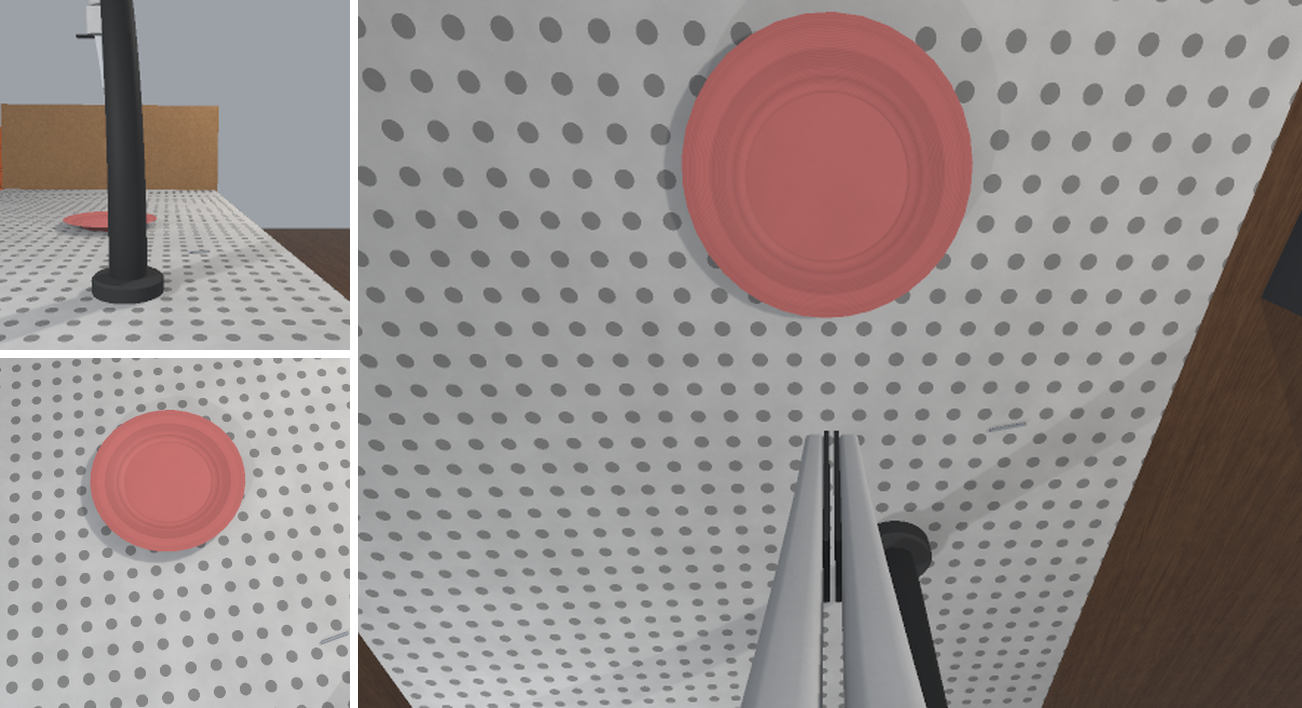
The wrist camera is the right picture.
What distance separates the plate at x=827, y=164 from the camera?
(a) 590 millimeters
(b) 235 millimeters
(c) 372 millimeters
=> c
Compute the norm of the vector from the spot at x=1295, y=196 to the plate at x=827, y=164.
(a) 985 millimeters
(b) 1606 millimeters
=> b
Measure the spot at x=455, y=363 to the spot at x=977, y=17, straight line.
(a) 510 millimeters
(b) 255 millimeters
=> a
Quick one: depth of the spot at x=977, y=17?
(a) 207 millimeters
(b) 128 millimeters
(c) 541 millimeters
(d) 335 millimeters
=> d
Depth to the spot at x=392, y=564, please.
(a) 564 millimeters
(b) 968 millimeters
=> a
